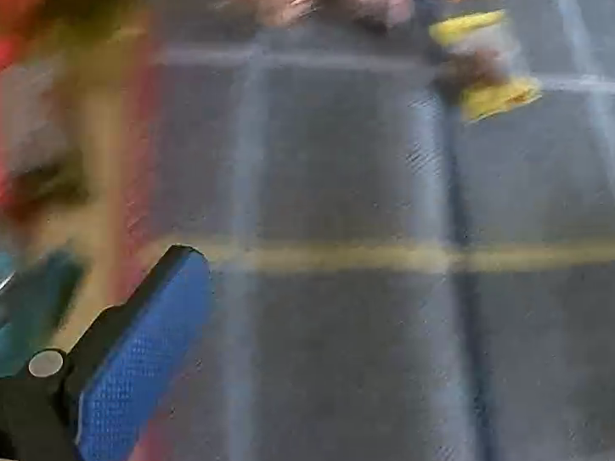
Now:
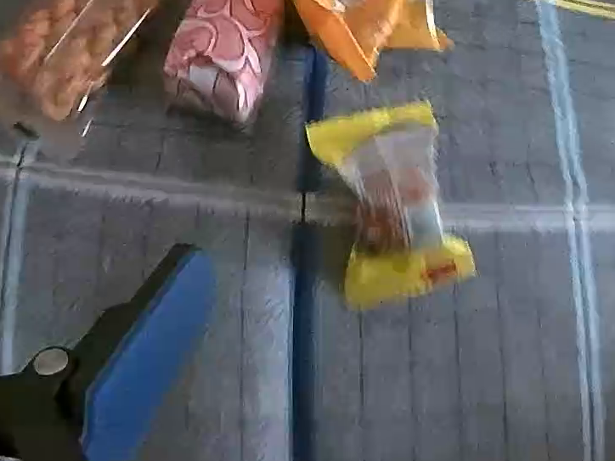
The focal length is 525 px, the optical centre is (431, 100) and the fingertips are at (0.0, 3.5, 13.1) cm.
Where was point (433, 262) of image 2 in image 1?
[510, 94]
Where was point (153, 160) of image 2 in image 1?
[340, 48]
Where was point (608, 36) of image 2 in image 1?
out of view
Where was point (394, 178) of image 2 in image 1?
[485, 47]
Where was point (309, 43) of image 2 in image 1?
out of view
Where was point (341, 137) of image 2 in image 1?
[451, 30]
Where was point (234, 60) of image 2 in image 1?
out of view
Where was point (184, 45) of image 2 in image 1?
out of view
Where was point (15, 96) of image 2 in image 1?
[249, 13]
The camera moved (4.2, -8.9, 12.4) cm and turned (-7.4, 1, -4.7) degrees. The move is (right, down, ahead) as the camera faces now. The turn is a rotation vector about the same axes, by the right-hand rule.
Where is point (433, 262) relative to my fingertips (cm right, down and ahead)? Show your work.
Same point in image 1: (510, 94)
Lens distortion: small
Corrected for the turn = (510, 94) rotated by (7.4, -1, 4.7) degrees = (504, 32)
Shift in y = 32 − 262 = -230 px
Pixels from centre = 32 − 100 = -68 px
Depth = (focal length × move down − pixels from centre × move ahead) / shift = (525 × (-8.9) − (-68) × 12.4) / (-230) = (-4672.5 − (-843.2)) / (-230) = -3829.3 / (-230) = 16.6 cm
Right of the camera ≈ 0.1 cm
Down from the camera ≈ 5.3 cm
From the fingertips = (right, down, depth) − fingertips = (0.1, 5.3, 16.6) − (0.0, 3.5, 13.1) = (0.1, 1.8, 3.5) cm
Between the fingers? no
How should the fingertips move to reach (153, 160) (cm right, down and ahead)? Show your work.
Same point in image 1: (340, 48)
Lens distortion: large, but it has little effect on this depth
Corrected for the turn = (340, 48) rotated by (7.4, -1, 4.7) degrees = (336, -30)
Shift in y = -30 − 160 = -190 px
Pixels from centre = -30 − 100 = -130 px
Depth = (focal length × move down − pixels from centre × move ahead) / shift = (525 × (-8.9) − (-130) × 12.4) / (-190) = (-4672.5 − (-1612)) / (-190) = -3060.5 / (-190) = 16.1 cm
Right of the camera ≈ -9.5 cm
Down from the camera ≈ 2.0 cm
From the fingertips = (right, down, depth) − fingertips = (-9.5, 2.0, 16.1) − (0.0, 3.5, 13.1) = (-9.5, -1.5, 3.0) cm
Between the fingers? no
